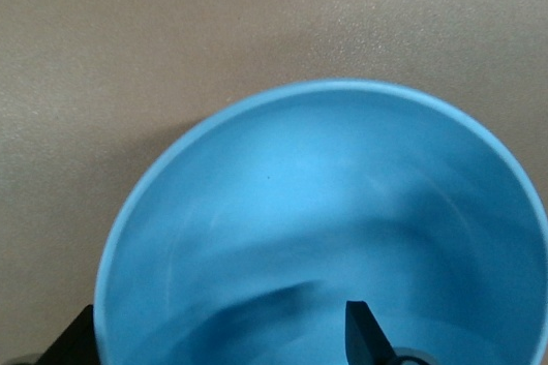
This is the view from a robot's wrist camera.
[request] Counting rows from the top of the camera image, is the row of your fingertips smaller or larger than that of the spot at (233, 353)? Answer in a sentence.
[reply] The row number is smaller for the fingertips.
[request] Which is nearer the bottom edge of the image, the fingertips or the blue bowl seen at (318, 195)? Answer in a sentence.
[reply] The fingertips are nearer the bottom of the image than the blue bowl seen at (318, 195).
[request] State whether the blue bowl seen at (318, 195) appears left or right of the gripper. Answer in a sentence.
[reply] The lateral correction needed for the blue bowl seen at (318, 195) is to the right.
